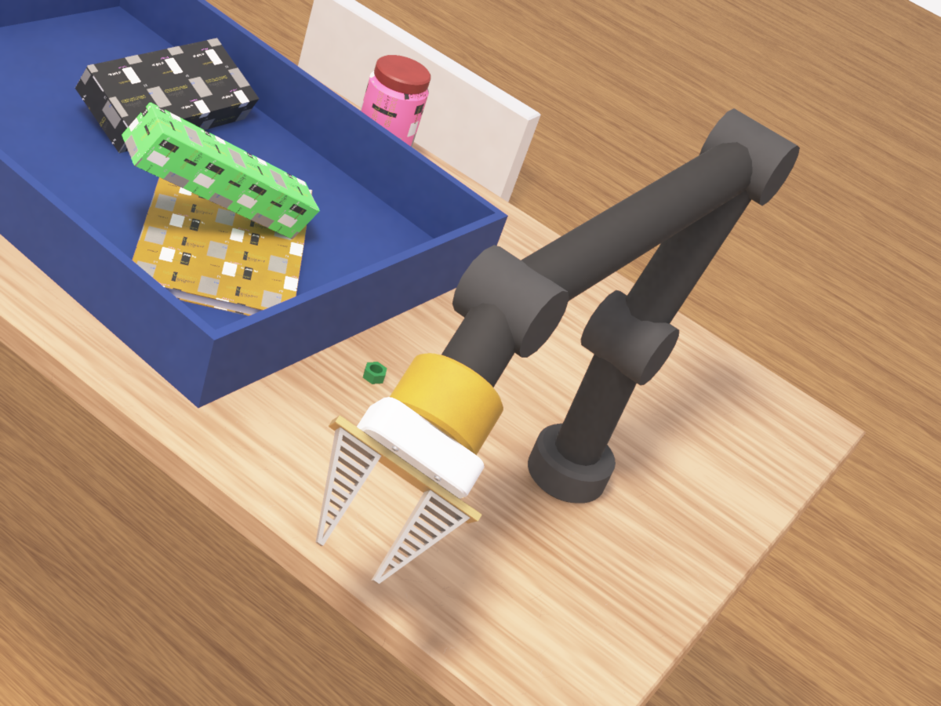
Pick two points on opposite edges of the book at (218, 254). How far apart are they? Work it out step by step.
True size ≈ 15.4 cm
Opposite edges: (142, 229), (297, 280)
Size in the image = √((297 − 142)² + (280 − 229)²) = 163 px
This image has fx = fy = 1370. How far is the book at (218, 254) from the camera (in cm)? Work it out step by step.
Depth = focal length × true size ÷ size in the image = 1370 × 15.4 ÷ 163 = 129.4 cm
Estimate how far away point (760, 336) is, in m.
3.077
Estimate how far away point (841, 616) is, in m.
2.429
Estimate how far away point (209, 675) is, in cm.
193.7
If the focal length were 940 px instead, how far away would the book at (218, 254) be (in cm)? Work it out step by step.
Depth = focal length × true size ÷ size in the image = 940 × 15.4 ÷ 163 = 88.8 cm
